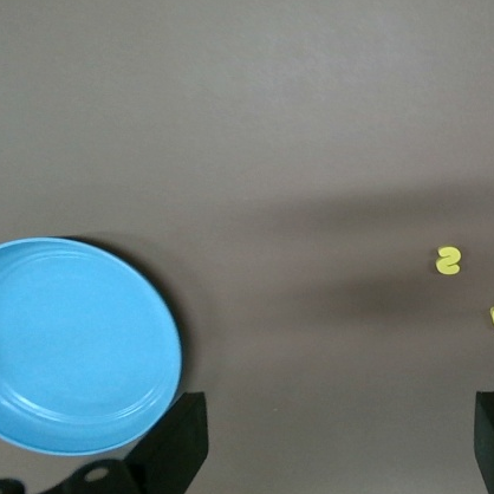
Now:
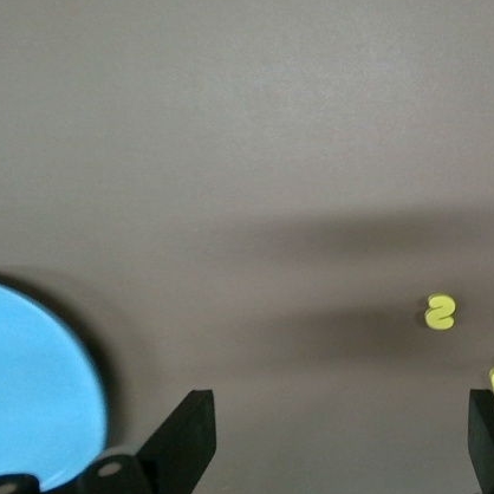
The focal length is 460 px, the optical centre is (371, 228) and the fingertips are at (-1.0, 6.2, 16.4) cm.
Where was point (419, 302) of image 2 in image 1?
[430, 252]
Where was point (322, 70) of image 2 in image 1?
[345, 61]
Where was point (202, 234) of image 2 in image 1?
[252, 202]
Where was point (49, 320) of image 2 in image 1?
[135, 278]
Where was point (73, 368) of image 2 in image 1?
[155, 316]
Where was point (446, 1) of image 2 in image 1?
out of view
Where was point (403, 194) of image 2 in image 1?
[416, 163]
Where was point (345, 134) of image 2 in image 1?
[366, 114]
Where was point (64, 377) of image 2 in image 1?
[147, 323]
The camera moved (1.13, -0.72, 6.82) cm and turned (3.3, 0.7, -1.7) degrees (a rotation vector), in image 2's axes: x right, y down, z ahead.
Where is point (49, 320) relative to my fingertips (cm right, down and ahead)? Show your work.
Match in image 1: (135, 278)
Lens distortion: small
Without the rotation = (135, 278) rotated by (-3.3, -0.7, 1.7) degrees = (124, 298)
Parallax in x = 124 - 49 = 75 px
Pixels from centre = 124 - 371 = -247 px
Depth = (focal length * move right - pixels from centre * move ahead) / parallax = (460 * 1.13 - (-247) * 6.82) / 75 = (519.8 - (-1684.54)) / 75 = 2204.34 / 75 = 29.4 cm
Right of the camera ≈ -20.9 cm
Down from the camera ≈ 6.0 cm
Offset = (right, down, depth) - fingertips = (-20.9, 6.0, 29.4) - (-1.0, 6.2, 16.4) = (-19.9, -0.2, 13.0) cm
Is that point where the fingertips would close? no
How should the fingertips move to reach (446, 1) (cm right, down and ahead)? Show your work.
Match in image 1: out of view, so can't triangulate
Depth ≈ 29.9 cm
Right of the camera = (x - centre x) * depth / focal length = (446 - 371) * 29.9 / 460 = 4.9 cm
Down from the camera = (y - centre y) * depth / focal length = (1 - 228) * 29.9 / 460 = -14.8 cm
Offset = (right, down, depth) - fingertips = (4.9, -14.8, 29.9) - (-1.0, 6.2, 16.4) = (5.9, -21.0, 13.5) cm
Is that point where the fingertips would close? no
